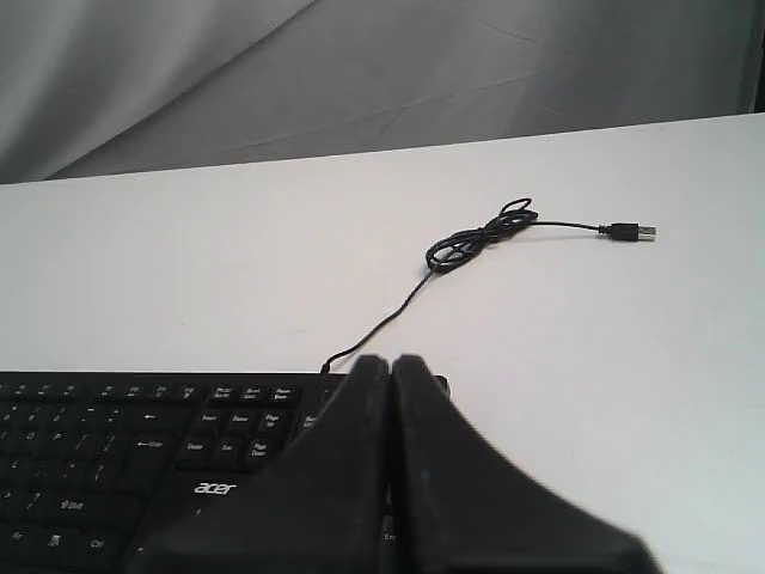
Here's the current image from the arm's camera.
(1) Which side of the fingers is the keyboard @ column 144, row 455 on, and how far over (inches)?
Solution: left by 5.2 inches
(2) From the camera's perspective on the wrist, up or down to point at the keyboard @ column 144, row 455?
Solution: down
(3) Along the gripper's pointing direction, would the keyboard @ column 144, row 455 lie beyond a 3.7 inches advance? Write 1 for yes and 0 for no.
Solution: 1
